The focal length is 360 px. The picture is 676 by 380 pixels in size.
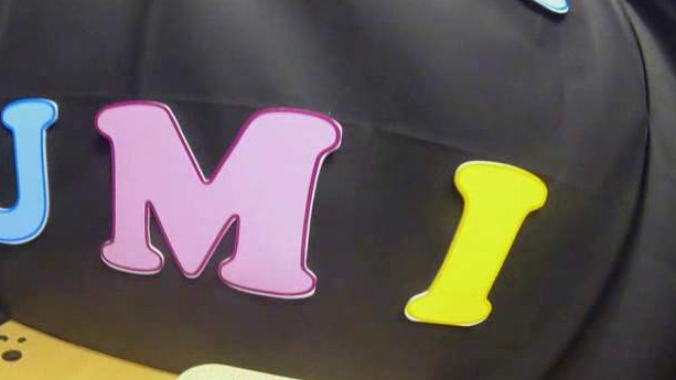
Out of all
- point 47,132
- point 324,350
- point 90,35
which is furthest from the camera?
point 324,350

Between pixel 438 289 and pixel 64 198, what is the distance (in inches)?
23.23

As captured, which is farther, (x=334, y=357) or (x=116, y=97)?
(x=334, y=357)

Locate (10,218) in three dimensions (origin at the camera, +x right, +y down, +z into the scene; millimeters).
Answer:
(-570, 36, 428)

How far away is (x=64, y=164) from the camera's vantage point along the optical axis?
0.408 m

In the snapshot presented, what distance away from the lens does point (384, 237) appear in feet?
1.515

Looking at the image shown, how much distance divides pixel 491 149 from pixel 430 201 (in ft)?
0.365

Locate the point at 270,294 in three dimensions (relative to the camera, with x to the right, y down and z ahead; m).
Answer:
(-0.093, 0.171, 0.483)

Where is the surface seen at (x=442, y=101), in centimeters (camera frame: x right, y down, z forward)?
(12.6, -11.6, 39.1)

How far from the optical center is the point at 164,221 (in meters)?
0.446

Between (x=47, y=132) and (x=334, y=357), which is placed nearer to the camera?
(x=47, y=132)

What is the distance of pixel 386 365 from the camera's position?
21.19 inches

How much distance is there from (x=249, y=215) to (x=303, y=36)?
0.261m

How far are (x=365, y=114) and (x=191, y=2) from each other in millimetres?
251

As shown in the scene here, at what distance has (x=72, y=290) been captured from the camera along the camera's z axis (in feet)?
1.565

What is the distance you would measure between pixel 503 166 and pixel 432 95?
0.449 ft

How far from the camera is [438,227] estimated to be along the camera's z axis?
0.463 m

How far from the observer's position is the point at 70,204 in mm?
428

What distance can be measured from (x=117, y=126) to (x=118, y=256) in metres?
0.233

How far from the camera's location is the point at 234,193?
1.429ft

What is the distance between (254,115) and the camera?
0.400 meters

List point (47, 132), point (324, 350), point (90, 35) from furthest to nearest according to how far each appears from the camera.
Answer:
point (324, 350)
point (47, 132)
point (90, 35)
